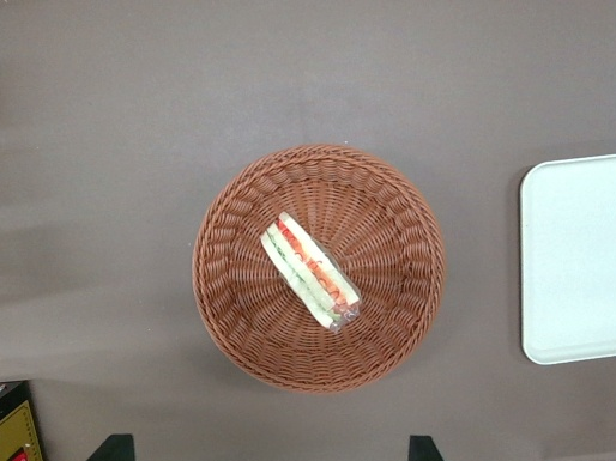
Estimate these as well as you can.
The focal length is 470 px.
Q: If the image centre were the origin and the x-axis pointed left, would the basket @ (403, 211)'s x value be negative or positive?
A: negative
Q: Which side of the frame, left or right, is free of the basket @ (403, 211)?
A: left
